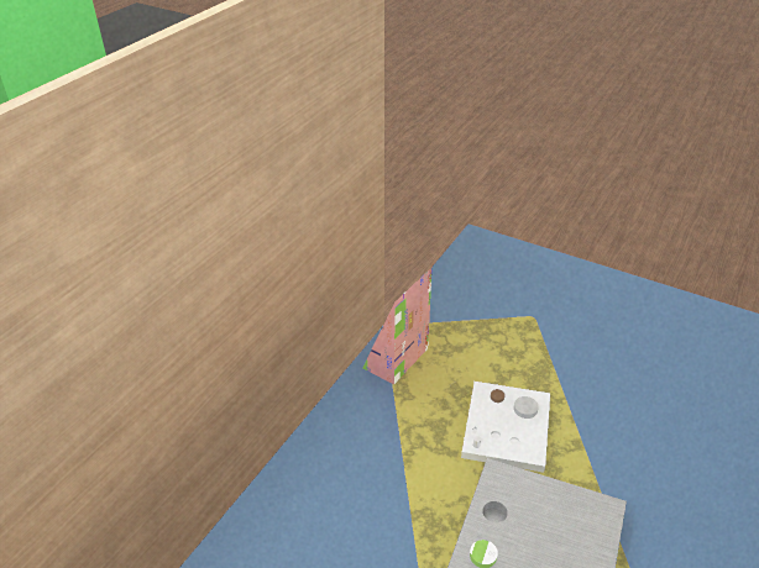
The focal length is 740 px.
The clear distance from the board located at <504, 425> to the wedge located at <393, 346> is 11.3 cm.
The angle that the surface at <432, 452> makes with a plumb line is 90 deg.
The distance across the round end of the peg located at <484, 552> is 3.6 cm.
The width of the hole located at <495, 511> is 3.5 cm.
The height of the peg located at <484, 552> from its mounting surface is 1.0 cm.
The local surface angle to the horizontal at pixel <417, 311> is 90 deg.
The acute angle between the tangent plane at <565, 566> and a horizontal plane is 0 deg.
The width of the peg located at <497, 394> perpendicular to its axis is 2.3 cm.
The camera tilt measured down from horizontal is 39 deg.
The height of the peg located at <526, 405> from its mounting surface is 1.0 cm.
